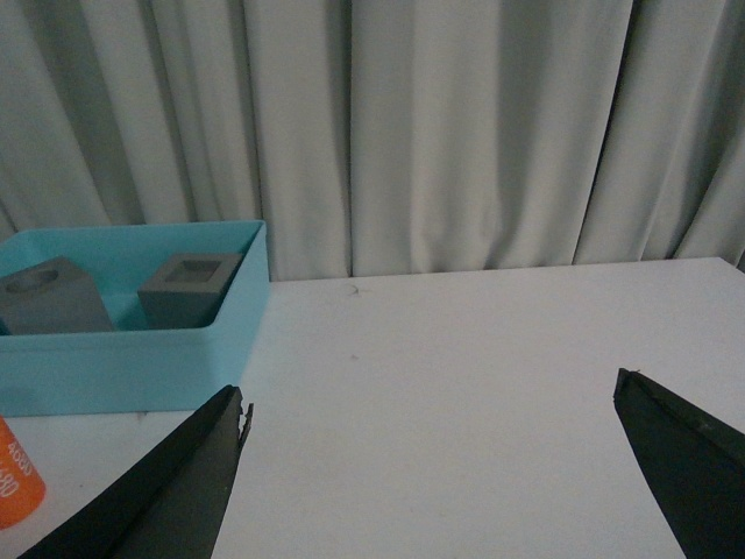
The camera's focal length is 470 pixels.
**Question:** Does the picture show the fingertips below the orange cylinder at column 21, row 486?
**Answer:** No.

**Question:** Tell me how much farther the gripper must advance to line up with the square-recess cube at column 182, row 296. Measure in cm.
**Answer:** 33.8 cm.

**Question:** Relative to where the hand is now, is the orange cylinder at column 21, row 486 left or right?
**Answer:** Left.

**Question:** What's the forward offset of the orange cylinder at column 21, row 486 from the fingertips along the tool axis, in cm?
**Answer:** 14.8 cm.

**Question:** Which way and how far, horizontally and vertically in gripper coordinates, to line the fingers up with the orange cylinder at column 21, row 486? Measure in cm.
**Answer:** Left 27.4 cm; down 23.6 cm.

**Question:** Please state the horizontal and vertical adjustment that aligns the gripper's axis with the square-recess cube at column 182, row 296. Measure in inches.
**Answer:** Left 8.3 in; down 7.2 in.

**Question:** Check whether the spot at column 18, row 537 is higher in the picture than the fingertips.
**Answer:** No.

